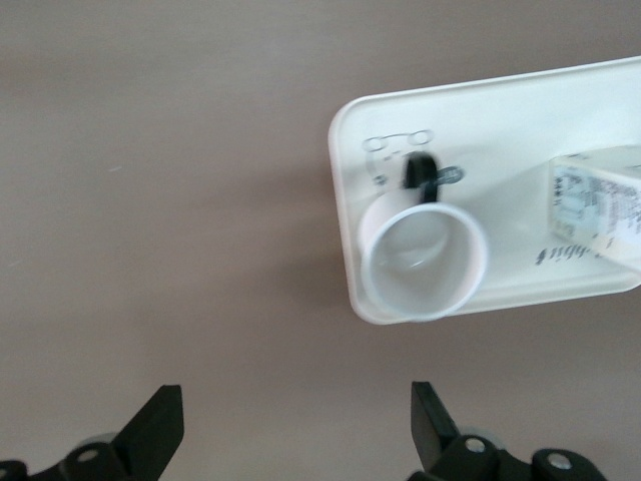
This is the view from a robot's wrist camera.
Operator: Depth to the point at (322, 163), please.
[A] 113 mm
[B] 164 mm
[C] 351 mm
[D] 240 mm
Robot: [C] 351 mm
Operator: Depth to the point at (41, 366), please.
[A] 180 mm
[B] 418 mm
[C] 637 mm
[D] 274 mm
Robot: [B] 418 mm
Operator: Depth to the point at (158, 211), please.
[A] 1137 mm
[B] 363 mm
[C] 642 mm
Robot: [B] 363 mm
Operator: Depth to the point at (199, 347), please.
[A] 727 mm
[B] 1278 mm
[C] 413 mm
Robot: [C] 413 mm
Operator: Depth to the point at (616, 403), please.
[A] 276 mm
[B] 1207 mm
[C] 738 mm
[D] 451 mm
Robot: [D] 451 mm
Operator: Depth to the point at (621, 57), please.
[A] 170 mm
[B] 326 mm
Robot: [B] 326 mm
